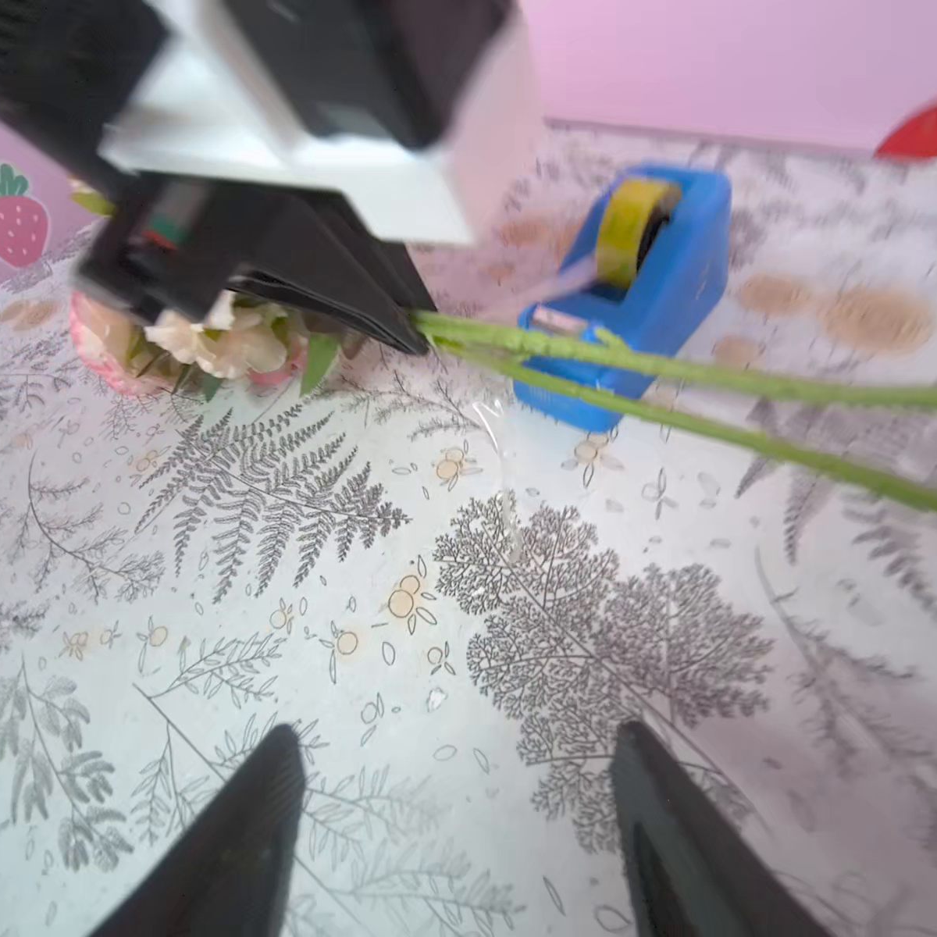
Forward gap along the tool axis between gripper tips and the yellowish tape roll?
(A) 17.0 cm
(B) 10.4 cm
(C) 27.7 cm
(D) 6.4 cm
A

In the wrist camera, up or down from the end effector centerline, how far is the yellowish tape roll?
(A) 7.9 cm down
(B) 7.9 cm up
B

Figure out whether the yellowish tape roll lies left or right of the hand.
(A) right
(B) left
A

